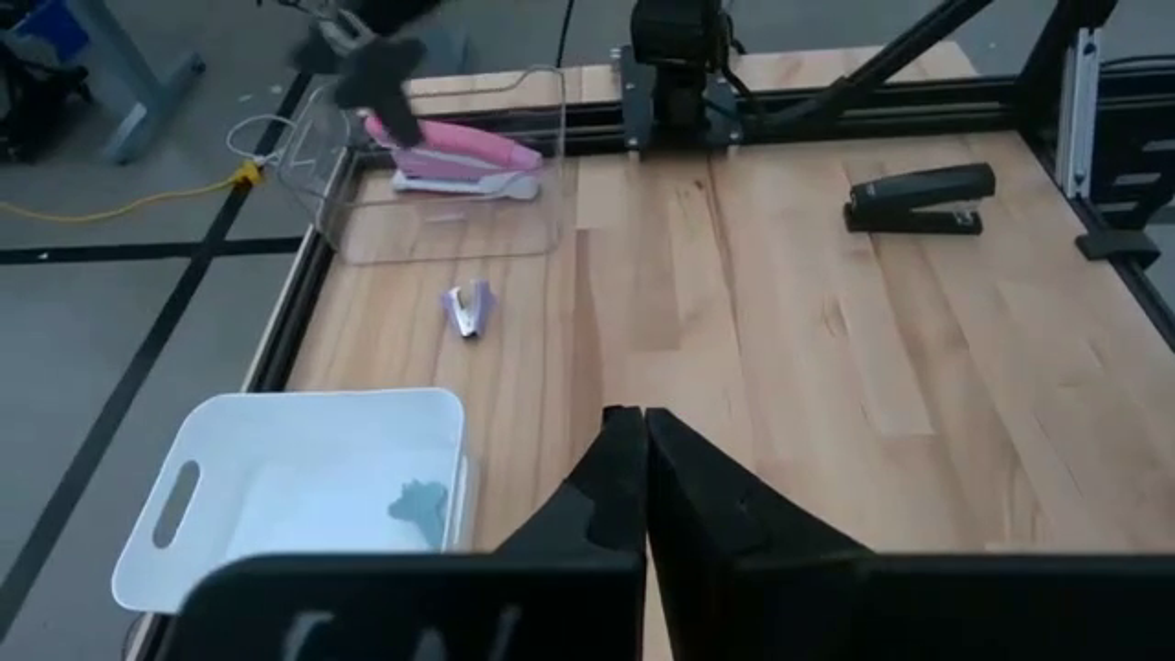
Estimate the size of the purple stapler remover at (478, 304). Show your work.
Real size ≈ 4.2 cm
Edge pixels: (451, 319), (493, 297)
Size in the image = √((493 - 451)² + (319 - 297)²) = 47 px
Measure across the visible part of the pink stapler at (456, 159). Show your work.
Real size ≈ 15.2 cm
Edge pixels: (394, 154), (540, 166)
Size in the image = √((540 - 394)² + (166 - 154)²) = 146 px
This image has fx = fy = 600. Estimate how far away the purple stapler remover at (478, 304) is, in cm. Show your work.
Distance from the camera = focal length × real size / size in the image = 600 × 4.2 / 47 = 53.6 cm
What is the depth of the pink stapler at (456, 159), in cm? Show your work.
Distance from the camera = focal length × real size / size in the image = 600 × 15.2 / 146 = 62.5 cm
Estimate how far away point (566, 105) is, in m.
0.70
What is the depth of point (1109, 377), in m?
0.45
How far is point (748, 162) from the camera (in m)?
0.64
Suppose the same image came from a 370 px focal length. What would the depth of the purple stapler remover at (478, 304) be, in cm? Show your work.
Distance from the camera = focal length × real size / size in the image = 370 × 4.2 / 47 = 33.1 cm
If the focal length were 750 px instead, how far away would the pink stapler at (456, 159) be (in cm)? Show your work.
Distance from the camera = focal length × real size / size in the image = 750 × 15.2 / 146 = 78.1 cm
